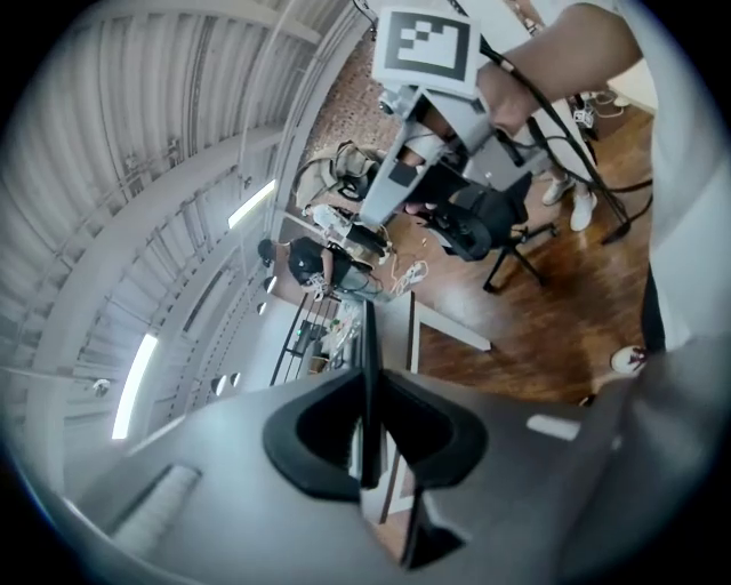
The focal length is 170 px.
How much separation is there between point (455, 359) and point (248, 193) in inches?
164.08

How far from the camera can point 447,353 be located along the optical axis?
1.19m

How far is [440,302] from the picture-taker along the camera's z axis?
1.49 metres

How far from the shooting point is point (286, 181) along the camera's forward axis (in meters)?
3.22

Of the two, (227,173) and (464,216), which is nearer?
(464,216)

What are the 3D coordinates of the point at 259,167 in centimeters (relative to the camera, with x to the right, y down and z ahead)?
(-208.9, -234.5, 261.1)

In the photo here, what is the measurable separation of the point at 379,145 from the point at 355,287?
105.99 inches

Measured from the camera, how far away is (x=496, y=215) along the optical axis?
2.082 ft

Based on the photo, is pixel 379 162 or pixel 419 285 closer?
pixel 379 162

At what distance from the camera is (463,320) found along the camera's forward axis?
120.3 centimetres

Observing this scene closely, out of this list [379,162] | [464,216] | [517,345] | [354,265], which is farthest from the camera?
[354,265]

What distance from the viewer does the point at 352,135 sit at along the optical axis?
2.44 metres

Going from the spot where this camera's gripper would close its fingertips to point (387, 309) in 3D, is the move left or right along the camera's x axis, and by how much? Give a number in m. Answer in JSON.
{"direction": "right", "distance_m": 0.092}

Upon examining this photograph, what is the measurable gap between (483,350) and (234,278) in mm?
5390

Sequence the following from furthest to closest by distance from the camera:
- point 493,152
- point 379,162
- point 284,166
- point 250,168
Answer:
point 284,166 > point 250,168 > point 379,162 > point 493,152

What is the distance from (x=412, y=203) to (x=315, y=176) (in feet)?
1.59

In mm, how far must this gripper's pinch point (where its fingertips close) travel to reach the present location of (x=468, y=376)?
1198

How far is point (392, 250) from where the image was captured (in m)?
2.99

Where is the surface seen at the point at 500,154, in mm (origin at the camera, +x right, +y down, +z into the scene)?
(106, -106, 95)

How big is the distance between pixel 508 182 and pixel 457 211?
631 mm

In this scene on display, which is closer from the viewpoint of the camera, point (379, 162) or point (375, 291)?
point (379, 162)

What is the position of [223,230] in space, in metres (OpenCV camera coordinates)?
(-2.710, -1.083, 2.585)

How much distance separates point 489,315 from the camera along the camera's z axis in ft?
3.36

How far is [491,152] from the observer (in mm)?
97

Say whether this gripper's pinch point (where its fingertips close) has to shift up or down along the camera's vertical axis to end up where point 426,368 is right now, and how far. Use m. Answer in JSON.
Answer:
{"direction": "down", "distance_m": 0.614}

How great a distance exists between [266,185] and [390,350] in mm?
2995

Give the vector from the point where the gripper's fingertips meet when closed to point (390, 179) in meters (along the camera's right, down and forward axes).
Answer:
(0.011, -0.142, 0.017)
